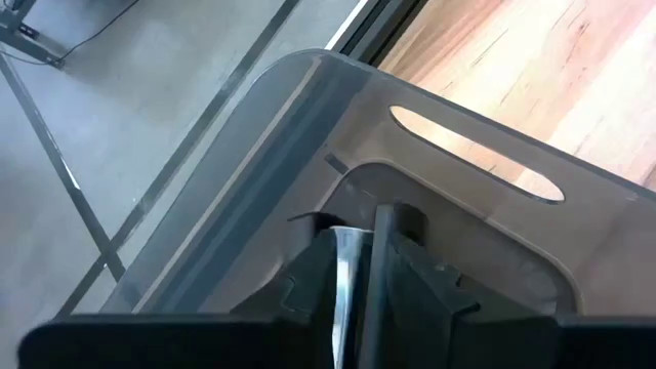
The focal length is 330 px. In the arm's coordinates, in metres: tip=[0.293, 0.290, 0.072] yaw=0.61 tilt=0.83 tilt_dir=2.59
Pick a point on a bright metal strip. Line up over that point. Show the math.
Bright metal strip: pixel (344, 282)
Going straight down, the gripper lands at: (361, 244)
Error right in the picture ≈ 0.000 m
Error up in the picture ≈ -0.014 m
Picture right, in the arm's axes = (cos(yaw), sin(yaw)) = (cos(0.61), sin(0.61)) = (0.820, 0.573)
Picture up, in the arm's axes = (-sin(yaw), cos(yaw)) = (-0.573, 0.820)
Move = error right · picture right + error up · picture up = 0.000 · (0.820, 0.573) + (-0.014) · (-0.573, 0.820) = (0.008, -0.011) m
Target = tip + move = (0.293, 0.290) + (0.008, -0.011) = (0.301, 0.279) m
Distance to move = √(0.008² + (-0.011)²) = 0.014 m
Lined up before moving (within 0.02 m)? 0.014 < 0.02, so yes
